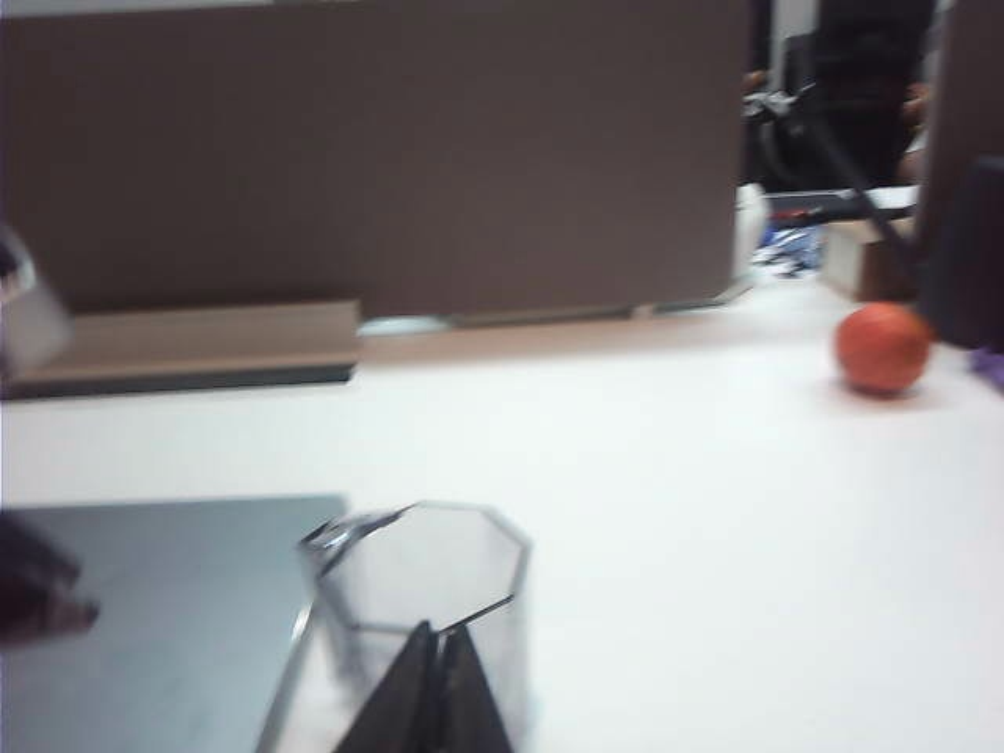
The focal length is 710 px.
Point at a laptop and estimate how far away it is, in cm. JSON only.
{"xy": [157, 614], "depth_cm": 37.2}
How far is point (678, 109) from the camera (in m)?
0.72
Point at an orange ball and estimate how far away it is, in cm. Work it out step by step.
Pixel: (882, 347)
Endpoints: (883, 301), (883, 397)
Span in pixels = 397 - 301 = 96 px
Physical span ≈ 8.4 cm
Distance = focal length * physical span / span in pixels = 710 * 8.4 / 96 = 62.1 cm
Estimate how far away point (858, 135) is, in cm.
333.8
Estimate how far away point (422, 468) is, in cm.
53.8
